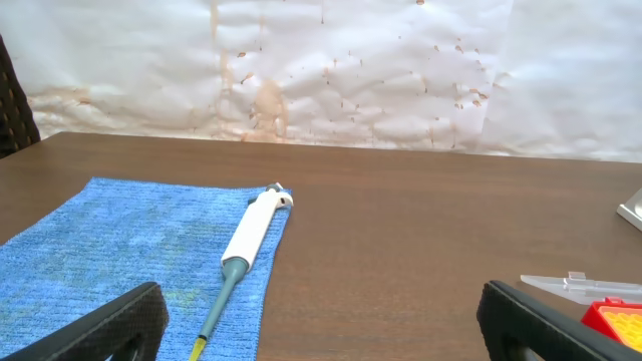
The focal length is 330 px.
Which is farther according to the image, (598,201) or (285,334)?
(598,201)

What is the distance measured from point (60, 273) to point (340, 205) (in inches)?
12.66

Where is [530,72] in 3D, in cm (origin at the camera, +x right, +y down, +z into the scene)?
(36.7, -18.6, 54.9)

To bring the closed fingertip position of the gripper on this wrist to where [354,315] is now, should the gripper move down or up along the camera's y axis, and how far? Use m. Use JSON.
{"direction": "down", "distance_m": 0.086}

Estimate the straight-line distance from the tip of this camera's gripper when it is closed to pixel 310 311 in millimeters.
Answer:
217

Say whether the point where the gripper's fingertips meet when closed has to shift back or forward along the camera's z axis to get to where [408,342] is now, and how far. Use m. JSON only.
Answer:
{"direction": "forward", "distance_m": 0.177}

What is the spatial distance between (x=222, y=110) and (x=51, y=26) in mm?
318

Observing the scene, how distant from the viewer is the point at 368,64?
0.558 m

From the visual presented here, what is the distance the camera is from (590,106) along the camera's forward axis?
1.861 feet

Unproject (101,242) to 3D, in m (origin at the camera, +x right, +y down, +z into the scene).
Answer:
(-0.238, 0.068, 0.362)

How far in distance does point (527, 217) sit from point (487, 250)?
0.110 meters

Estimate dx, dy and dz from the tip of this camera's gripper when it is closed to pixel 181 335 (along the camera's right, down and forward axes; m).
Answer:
(-0.110, 0.091, 0.170)

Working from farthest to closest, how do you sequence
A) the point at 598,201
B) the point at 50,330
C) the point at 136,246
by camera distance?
the point at 598,201 > the point at 136,246 > the point at 50,330

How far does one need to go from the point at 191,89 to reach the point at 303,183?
283mm

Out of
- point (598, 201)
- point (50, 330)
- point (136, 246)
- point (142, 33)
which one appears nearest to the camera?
point (50, 330)

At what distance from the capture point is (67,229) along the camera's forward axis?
379 millimetres

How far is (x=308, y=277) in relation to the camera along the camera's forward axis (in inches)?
13.13

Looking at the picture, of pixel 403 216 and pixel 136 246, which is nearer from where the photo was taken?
pixel 136 246

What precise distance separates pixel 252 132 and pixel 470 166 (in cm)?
40.2

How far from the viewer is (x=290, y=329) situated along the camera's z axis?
0.280 meters

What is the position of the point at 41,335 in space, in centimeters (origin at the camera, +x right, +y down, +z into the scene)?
(-22.1, 12.4, 26.1)

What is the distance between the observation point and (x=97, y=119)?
63.1 cm

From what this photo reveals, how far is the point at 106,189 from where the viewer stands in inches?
17.89

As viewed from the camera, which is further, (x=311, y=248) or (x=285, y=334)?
(x=311, y=248)

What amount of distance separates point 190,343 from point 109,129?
0.539 meters

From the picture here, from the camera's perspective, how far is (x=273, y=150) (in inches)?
23.55

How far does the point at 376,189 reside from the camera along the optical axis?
49.2cm
